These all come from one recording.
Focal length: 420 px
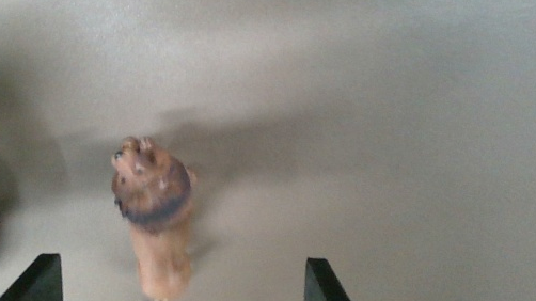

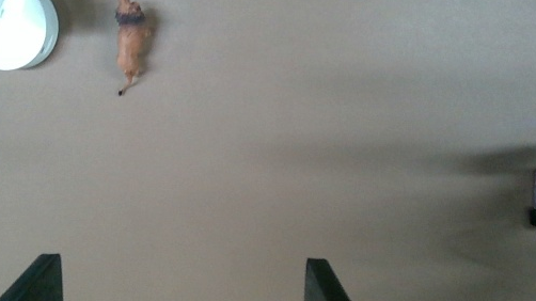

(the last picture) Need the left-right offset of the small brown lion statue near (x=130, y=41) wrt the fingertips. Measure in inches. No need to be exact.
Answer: 3 inches left
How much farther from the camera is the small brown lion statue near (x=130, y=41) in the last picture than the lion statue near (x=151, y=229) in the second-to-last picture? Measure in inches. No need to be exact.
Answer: 12 inches
